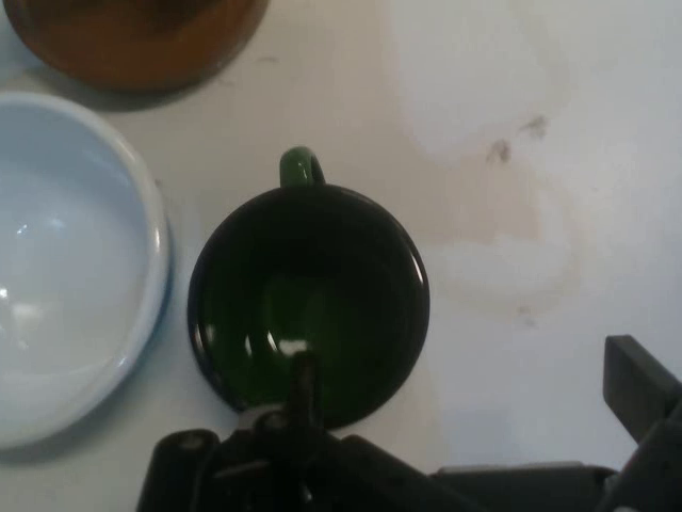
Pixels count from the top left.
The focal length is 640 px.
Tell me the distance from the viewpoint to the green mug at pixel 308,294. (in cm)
26.1 cm
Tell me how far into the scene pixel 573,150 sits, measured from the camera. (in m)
0.295 m
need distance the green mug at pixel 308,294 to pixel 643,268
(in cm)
14.6 cm
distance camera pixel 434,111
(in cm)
30.4 cm
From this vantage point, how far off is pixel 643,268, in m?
0.283 m
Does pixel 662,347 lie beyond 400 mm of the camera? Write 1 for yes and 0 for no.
0
